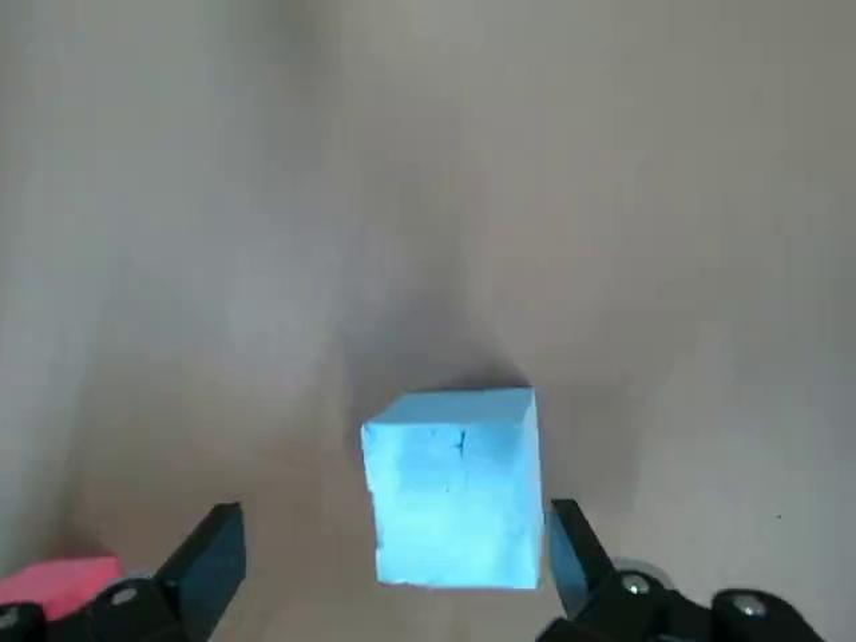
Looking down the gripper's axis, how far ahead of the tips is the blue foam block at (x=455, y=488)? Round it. 3 cm
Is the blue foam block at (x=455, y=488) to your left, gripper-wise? no
